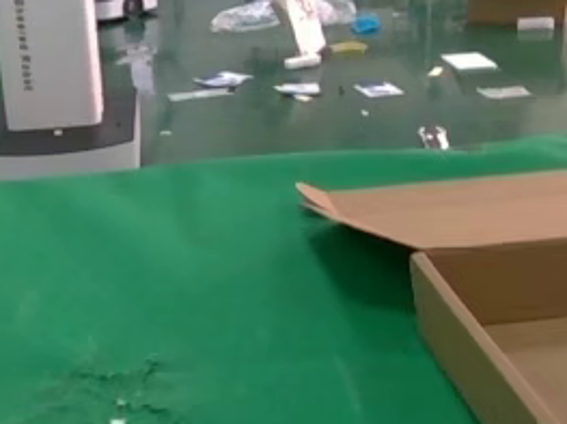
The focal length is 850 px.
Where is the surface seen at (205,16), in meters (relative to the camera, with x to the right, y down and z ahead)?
(-0.445, -1.117, 4.756)

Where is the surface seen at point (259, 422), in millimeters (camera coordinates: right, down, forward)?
(-14, 115, 474)

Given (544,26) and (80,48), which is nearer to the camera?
(80,48)

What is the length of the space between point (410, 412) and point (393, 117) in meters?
2.796

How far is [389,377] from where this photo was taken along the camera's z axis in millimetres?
511

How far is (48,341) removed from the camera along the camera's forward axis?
0.545 m

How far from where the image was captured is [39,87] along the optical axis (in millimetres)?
2245

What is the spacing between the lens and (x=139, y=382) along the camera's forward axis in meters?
0.507

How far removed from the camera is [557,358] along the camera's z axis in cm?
52.4

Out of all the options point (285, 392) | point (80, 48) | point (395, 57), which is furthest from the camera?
point (395, 57)

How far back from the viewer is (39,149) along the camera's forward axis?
2.136 meters

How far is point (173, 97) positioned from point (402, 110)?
0.920 m

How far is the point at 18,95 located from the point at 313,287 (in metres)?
1.840

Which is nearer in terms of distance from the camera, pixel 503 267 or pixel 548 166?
pixel 503 267

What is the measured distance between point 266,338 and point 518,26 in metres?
4.063

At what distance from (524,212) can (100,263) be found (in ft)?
1.043

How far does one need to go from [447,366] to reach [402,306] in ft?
0.280

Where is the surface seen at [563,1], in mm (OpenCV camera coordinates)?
(1366, -1050, 4365)

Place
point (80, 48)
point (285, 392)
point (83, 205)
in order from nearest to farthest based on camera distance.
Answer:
point (285, 392) → point (83, 205) → point (80, 48)

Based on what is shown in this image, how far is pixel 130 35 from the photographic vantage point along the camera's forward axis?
441.0 centimetres

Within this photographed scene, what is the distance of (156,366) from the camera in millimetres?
522

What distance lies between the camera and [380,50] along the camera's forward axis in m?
4.055

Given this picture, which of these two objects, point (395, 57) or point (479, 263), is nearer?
point (479, 263)
